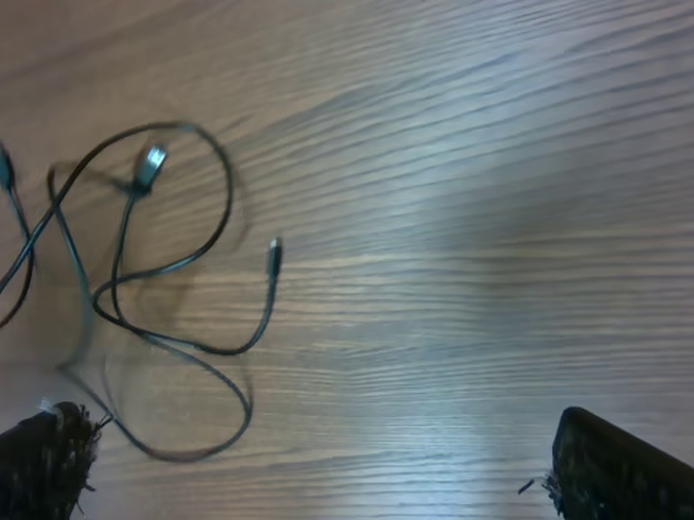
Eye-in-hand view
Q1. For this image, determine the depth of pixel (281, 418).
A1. Around 41.0cm.

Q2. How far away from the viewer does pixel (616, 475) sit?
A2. 7.9cm from the camera.

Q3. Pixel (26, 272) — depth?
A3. Approximately 46.8cm.

